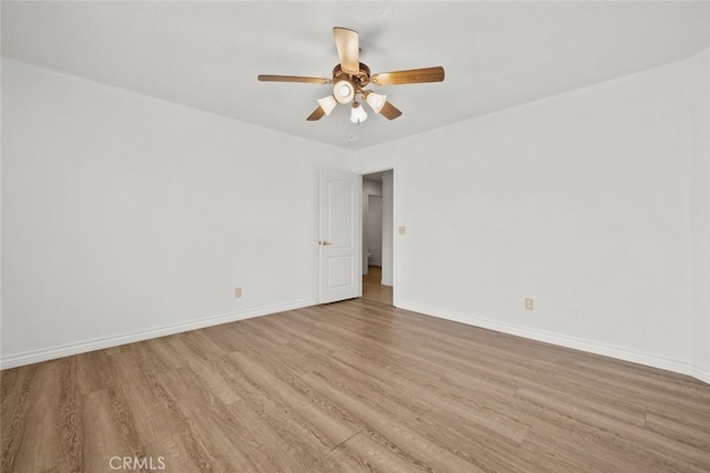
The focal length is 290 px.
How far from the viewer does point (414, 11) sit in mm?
1755

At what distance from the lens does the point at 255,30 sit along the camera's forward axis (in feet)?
6.37

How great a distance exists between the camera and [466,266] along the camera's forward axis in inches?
138

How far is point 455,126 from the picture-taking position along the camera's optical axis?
11.9ft

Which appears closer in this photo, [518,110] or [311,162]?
[518,110]

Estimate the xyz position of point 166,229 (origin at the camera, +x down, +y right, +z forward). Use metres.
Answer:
(-0.07, -2.01, 3.07)

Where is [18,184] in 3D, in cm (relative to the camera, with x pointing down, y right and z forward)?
(-43, -275, 234)

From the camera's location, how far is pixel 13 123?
233cm

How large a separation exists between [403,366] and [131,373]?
2149mm

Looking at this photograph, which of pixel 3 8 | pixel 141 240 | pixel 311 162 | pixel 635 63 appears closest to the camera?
pixel 3 8

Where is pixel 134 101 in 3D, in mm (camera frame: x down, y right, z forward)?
(-1347, -2192, 2852)

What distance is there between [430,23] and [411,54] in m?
0.33

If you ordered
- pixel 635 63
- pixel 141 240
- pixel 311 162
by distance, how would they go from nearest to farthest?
pixel 635 63
pixel 141 240
pixel 311 162

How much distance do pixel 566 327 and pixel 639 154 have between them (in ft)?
5.44

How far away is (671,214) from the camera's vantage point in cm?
230

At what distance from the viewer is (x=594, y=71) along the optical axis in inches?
95.0

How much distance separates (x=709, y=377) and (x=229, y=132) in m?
4.92

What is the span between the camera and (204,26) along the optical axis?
1.91m

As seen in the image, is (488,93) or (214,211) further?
(214,211)

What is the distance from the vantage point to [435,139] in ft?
12.5

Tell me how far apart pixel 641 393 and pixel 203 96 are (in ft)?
14.5

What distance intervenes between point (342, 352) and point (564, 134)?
9.82ft
